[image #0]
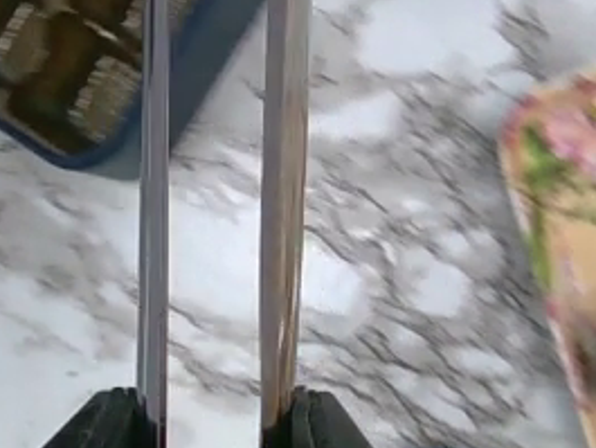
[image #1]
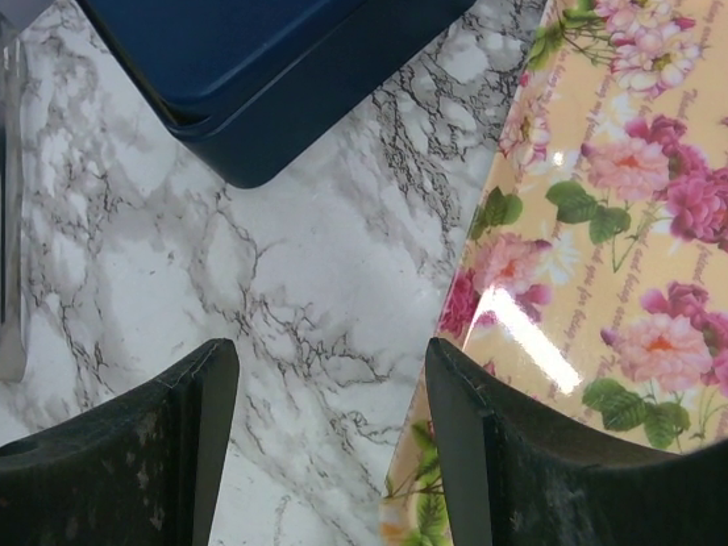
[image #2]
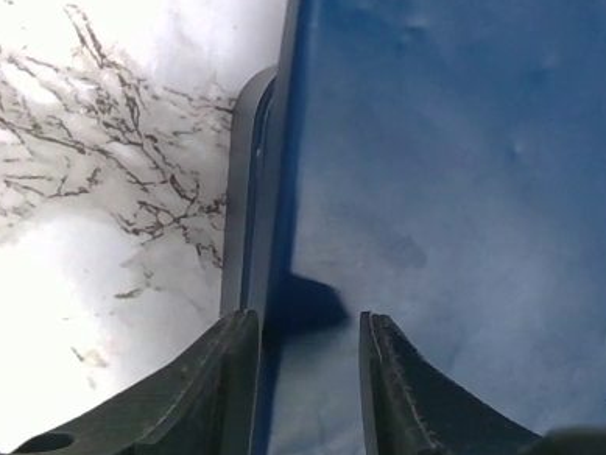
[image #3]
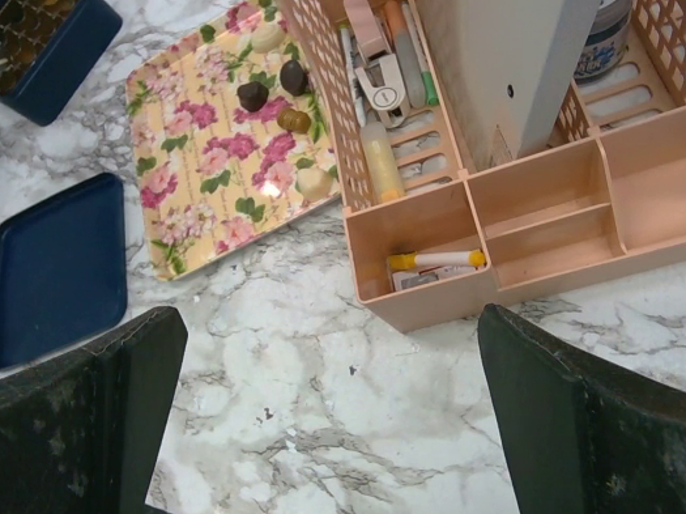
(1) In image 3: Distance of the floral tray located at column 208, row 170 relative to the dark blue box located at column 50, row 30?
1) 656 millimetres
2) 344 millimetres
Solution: 2
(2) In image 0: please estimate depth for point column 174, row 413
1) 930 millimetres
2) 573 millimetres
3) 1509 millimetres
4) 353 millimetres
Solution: 4
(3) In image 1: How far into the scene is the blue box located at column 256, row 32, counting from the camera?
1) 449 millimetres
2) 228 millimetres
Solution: 2
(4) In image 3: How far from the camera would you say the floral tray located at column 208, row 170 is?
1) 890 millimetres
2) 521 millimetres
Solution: 2
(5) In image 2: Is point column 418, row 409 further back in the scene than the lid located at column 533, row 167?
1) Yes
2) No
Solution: 2
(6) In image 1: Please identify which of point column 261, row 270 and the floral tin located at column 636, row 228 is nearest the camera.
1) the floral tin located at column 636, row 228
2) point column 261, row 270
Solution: 1
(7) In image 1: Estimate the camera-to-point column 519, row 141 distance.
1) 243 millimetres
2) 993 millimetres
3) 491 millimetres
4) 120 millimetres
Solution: 1
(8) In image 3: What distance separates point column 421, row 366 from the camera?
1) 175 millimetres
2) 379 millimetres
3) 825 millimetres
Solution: 2
